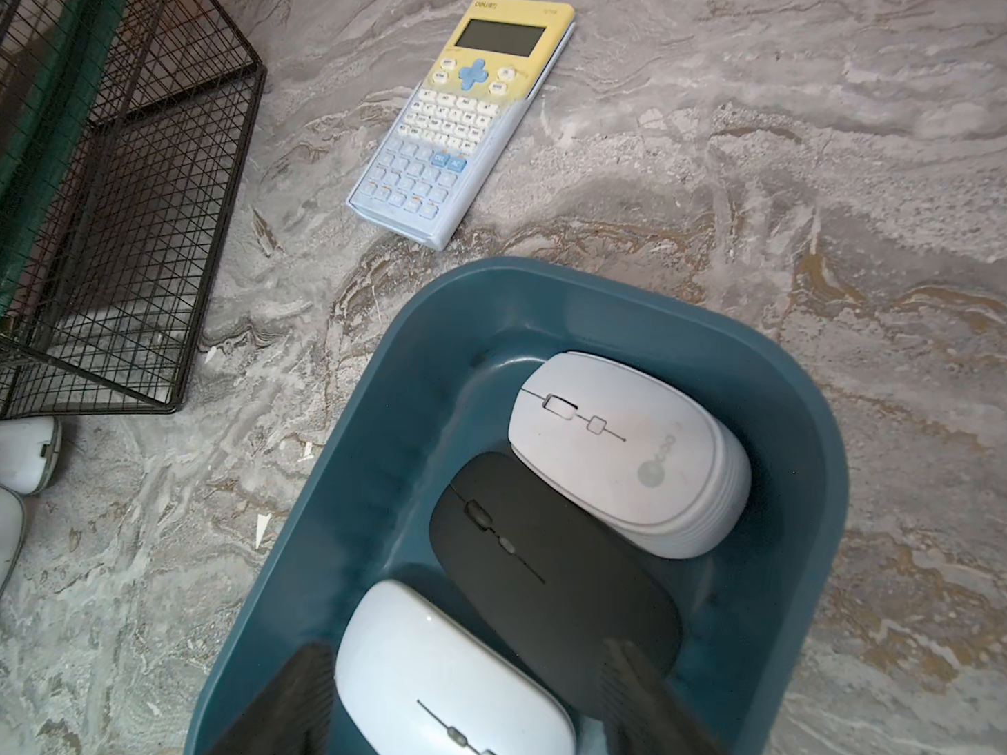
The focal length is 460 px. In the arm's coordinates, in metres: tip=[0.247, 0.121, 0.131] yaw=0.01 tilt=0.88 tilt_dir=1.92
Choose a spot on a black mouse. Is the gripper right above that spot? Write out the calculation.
Black mouse: pixel (544, 568)
Going straight down, the gripper lands at: (563, 628)
Gap right in the image ≈ -0.007 m
Gap up in the image ≈ 0.021 m
Image right, in the arm's axes = (cos(yaw), sin(yaw)) = (cos(0.01), sin(0.01)) = (1.000, 0.010)
Image up, in the arm's axes = (-sin(yaw), cos(yaw)) = (-0.010, 1.000)
Move = gap right · image right + gap up · image up = -0.007 · (1.000, 0.010) + 0.021 · (-0.010, 1.000) = (-0.007, 0.021) m
Goal = tip + move = (0.247, 0.121) + (-0.007, 0.021) = (0.240, 0.142) m
Distance to move = √((-0.007)² + 0.021²) = 0.022 m
Lined up (within 0.02 m)? 0.022 ≥ 0.02, so no
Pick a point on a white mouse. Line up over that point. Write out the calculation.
White mouse: pixel (461, 723)
Going straight down, the gripper lands at: (563, 628)
Gap right in the image ≈ -0.040 m
Gap up in the image ≈ -0.033 m
Image right, in the arm's axes = (cos(yaw), sin(yaw)) = (cos(0.01), sin(0.01)) = (1.000, 0.010)
Image up, in the arm's axes = (-sin(yaw), cos(yaw)) = (-0.010, 1.000)
Move = gap right · image right + gap up · image up = -0.040 · (1.000, 0.010) + (-0.033) · (-0.010, 1.000) = (-0.040, -0.033) m
Goal = tip + move = (0.247, 0.121) + (-0.040, -0.033) = (0.207, 0.088) m
Distance to move = √((-0.040)² + (-0.033)²) = 0.052 m
Lined up already (within 0.02 m)? 0.052 ≥ 0.02, so no
